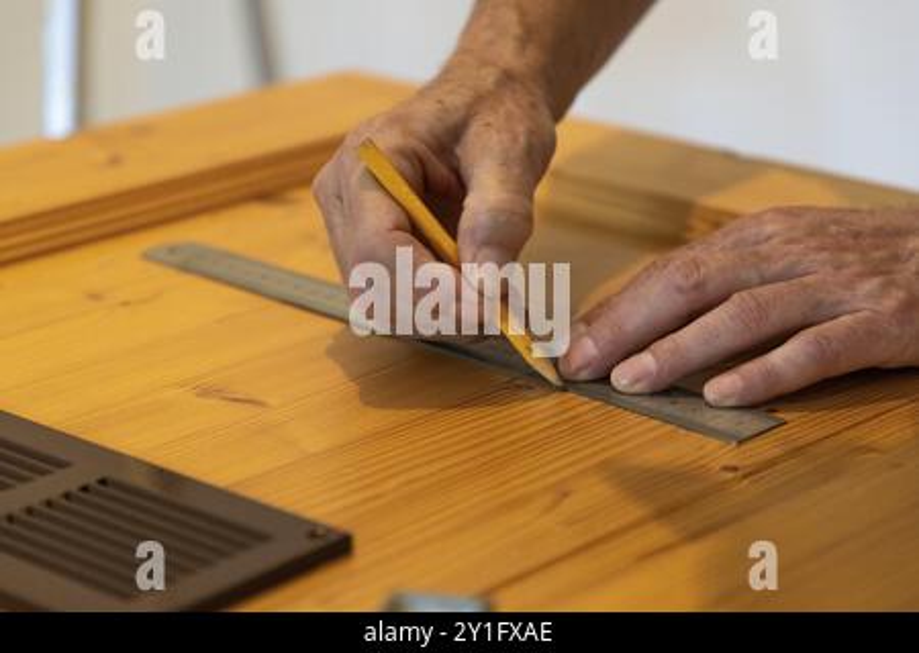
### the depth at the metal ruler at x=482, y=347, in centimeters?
104.7 centimeters

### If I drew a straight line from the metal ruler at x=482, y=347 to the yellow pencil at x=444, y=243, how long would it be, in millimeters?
48 millimeters

